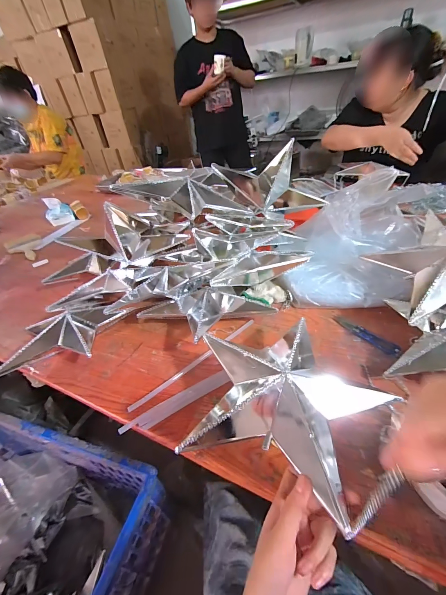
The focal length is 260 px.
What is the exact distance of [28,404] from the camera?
1.193m

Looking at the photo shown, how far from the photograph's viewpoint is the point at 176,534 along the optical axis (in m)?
0.845

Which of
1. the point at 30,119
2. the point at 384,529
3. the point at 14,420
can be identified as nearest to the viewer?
the point at 384,529

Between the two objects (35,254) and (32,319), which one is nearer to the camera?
(32,319)

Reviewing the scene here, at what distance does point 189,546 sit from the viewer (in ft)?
2.741

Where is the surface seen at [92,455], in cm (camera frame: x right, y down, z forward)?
(-34.0, 41.1, 68.3)

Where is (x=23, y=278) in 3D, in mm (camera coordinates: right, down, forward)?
(-602, -59, 795)

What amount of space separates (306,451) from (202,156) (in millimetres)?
2512

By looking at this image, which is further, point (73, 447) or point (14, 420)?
point (14, 420)

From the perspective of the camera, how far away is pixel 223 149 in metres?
2.277

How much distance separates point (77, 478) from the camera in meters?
0.835

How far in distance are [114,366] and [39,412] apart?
101.8cm

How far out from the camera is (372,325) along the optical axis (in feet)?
1.718

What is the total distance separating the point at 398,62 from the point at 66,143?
2.096 m

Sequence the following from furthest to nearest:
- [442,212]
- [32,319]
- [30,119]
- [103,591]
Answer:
1. [30,119]
2. [442,212]
3. [32,319]
4. [103,591]

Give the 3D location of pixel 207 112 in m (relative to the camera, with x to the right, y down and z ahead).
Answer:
(-0.124, -1.456, 2.066)

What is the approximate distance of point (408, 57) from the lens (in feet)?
3.261

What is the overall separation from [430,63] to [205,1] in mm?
1601

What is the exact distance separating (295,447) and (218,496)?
525mm

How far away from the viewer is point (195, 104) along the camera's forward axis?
2.047 meters

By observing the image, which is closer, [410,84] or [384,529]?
[384,529]

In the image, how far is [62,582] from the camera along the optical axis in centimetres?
76.9

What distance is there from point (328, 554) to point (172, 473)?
2.690 ft
